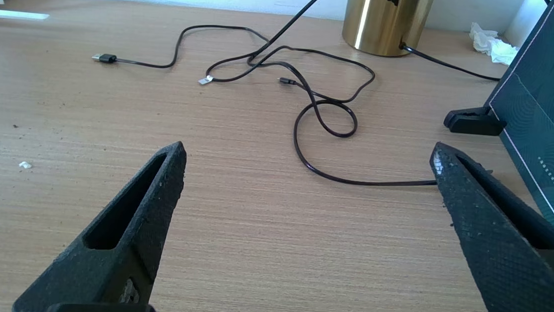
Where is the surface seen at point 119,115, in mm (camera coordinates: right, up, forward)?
(-179, 46, 369)

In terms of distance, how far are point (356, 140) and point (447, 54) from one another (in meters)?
0.274

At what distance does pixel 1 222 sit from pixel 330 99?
34.8 centimetres

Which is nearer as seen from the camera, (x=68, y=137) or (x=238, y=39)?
(x=68, y=137)

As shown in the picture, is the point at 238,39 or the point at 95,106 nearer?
the point at 95,106

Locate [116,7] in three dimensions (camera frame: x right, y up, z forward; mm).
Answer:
(-274, 253, 555)

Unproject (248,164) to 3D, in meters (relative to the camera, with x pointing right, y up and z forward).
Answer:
(-0.029, -0.009, 0.327)

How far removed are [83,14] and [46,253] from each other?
438mm

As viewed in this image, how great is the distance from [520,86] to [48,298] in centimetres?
44.6

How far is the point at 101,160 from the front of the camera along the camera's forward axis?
321 mm

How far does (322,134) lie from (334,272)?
0.162m

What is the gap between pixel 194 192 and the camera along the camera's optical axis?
301mm

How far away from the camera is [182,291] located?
0.236 meters

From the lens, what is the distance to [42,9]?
53.5 centimetres

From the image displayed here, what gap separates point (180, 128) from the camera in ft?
1.178

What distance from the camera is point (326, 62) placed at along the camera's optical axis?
47.1 centimetres

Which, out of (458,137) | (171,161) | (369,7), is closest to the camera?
(171,161)

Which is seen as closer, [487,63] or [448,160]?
[448,160]

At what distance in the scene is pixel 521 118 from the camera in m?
0.348

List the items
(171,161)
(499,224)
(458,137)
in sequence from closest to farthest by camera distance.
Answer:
1. (499,224)
2. (171,161)
3. (458,137)

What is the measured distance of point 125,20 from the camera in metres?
0.526

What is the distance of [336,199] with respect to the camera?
0.995 feet

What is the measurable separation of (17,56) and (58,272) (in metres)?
0.508
